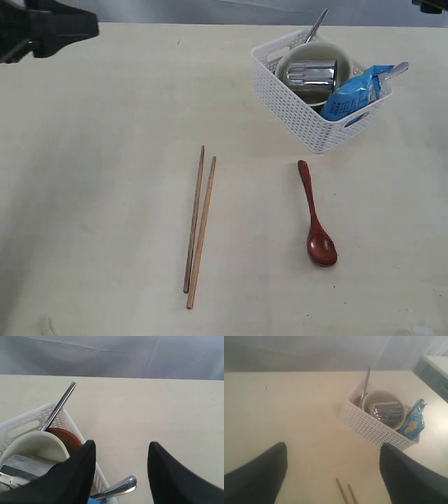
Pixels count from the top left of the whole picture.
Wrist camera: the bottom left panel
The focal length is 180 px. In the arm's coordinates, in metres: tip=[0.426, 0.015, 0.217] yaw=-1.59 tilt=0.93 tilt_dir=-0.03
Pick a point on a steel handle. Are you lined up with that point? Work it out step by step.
Steel handle: pixel (118, 487)
Spot straight below the gripper: (114, 490)
Error right in the picture ≈ 0.005 m
Error up in the picture ≈ 0.003 m
Picture right, in the arm's axes = (cos(yaw), sin(yaw)) = (cos(-1.59), sin(-1.59)) = (-0.019, -1.000)
Picture up, in the arm's axes = (-sin(yaw), cos(yaw)) = (1.000, -0.019)
Move = error right × picture right + error up × picture up = 0.005 × (-0.019, -1.000) + 0.003 × (1.000, -0.019) = (0.003, -0.005) m
New position = tip + move = (0.426, 0.015) + (0.003, -0.005) = (0.429, 0.010) m
Distance to move = √(0.003² + (-0.005)²) = 0.006 m
Lined up (within 0.02 m)? 0.006 < 0.02, so yes
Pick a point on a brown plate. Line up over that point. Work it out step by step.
Brown plate: pixel (66, 437)
Spot straight below the gripper: (114, 490)
Error right in the picture ≈ -0.082 m
Error up in the picture ≈ 0.089 m
Picture right, in the arm's axes = (cos(yaw), sin(yaw)) = (cos(-1.59), sin(-1.59)) = (-0.019, -1.000)
Picture up, in the arm's axes = (-sin(yaw), cos(yaw)) = (1.000, -0.019)
Move = error right × picture right + error up × picture up = -0.082 × (-0.019, -1.000) + 0.089 × (1.000, -0.019) = (0.091, 0.080) m
New position = tip + move = (0.426, 0.015) + (0.091, 0.080) = (0.517, 0.095) m
Distance to move = √(0.091² + 0.080²) = 0.121 m
Lined up before the move (within 0.02 m)? 0.121 ≥ 0.02, so no
